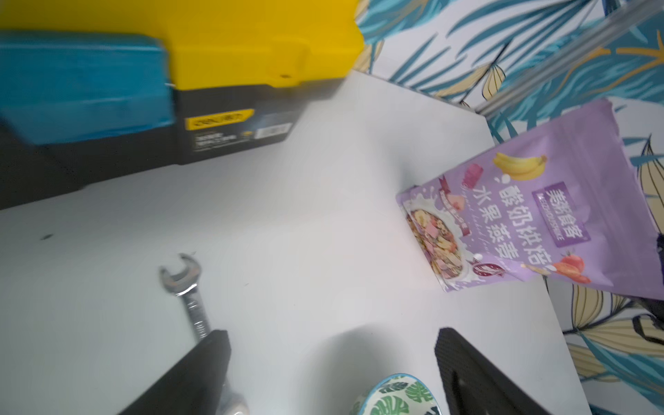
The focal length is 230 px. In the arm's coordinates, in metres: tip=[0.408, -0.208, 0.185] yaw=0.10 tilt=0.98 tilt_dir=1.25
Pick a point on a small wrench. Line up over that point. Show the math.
Small wrench: at (181, 284)
Going straight down, the gripper lands at: (244, 321)
Offset right in the picture ≈ -0.059 m
Offset up in the picture ≈ 0.029 m
Picture right, in the arm's axes = (cos(yaw), sin(yaw)) = (cos(0.10), sin(0.10)) = (0.995, 0.100)
Picture up, in the arm's axes = (-sin(yaw), cos(yaw)) = (-0.100, 0.995)
Move = offset right × picture right + offset up × picture up = -0.059 × (0.995, 0.100) + 0.029 × (-0.100, 0.995) = (-0.062, 0.023) m
Target = tip + move = (0.408, -0.208) + (-0.062, 0.023) = (0.346, -0.185) m
Distance to move = √((-0.062)² + 0.023²) = 0.066 m
Lined up before moving (within 0.02 m)? 0.066 ≥ 0.02, so no
